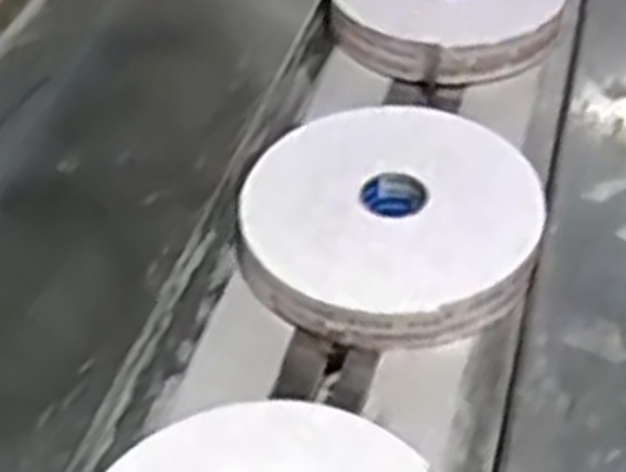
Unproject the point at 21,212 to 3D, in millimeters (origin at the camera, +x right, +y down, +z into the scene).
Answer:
(-170, -14, 679)

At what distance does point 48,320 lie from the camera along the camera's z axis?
0.621m

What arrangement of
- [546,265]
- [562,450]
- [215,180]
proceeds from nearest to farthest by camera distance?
[562,450]
[546,265]
[215,180]

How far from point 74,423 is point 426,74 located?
0.356 metres

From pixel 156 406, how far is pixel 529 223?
232 millimetres

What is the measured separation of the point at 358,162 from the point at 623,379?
21.1 cm

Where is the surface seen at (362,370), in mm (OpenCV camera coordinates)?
(28, 76, 647)

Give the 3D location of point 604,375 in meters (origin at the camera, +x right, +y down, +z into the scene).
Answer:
(0.150, 0.072, 0.579)

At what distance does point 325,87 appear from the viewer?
0.831 m

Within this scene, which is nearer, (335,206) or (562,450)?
(562,450)

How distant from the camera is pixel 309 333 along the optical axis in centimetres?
64.3

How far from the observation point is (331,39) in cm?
82.3

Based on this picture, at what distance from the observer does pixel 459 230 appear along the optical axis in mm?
652

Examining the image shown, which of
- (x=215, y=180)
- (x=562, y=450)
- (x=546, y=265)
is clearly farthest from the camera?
(x=215, y=180)

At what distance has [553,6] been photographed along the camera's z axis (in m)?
0.801

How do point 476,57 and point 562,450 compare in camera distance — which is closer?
point 562,450

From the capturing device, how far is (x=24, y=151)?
2.350 feet

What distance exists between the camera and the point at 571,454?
0.546 m

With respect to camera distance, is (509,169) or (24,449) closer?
(24,449)

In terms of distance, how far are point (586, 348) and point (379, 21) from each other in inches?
12.10

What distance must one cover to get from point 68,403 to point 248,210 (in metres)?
0.155

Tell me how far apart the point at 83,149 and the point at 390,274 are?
0.219m

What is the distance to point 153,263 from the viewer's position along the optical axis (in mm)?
650
